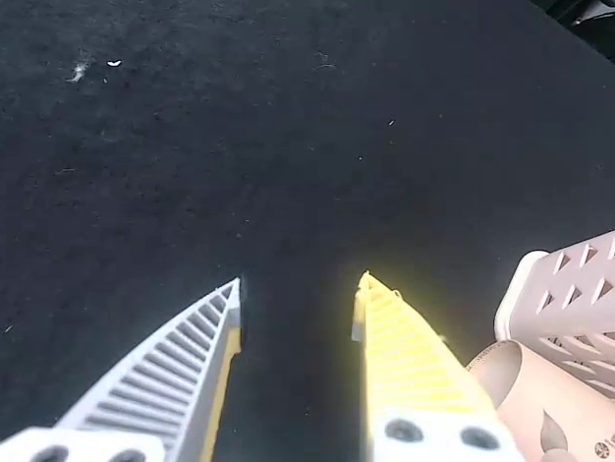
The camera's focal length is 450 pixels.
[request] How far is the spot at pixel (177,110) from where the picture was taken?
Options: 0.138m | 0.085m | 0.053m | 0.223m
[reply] 0.223m
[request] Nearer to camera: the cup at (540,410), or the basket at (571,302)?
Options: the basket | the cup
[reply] the cup
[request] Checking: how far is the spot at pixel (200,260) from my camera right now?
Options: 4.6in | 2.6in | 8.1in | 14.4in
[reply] 8.1in
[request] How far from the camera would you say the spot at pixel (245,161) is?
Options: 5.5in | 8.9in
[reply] 8.9in
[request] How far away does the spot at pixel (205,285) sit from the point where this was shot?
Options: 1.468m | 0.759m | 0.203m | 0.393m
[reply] 0.203m
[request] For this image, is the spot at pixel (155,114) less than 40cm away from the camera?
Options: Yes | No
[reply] Yes
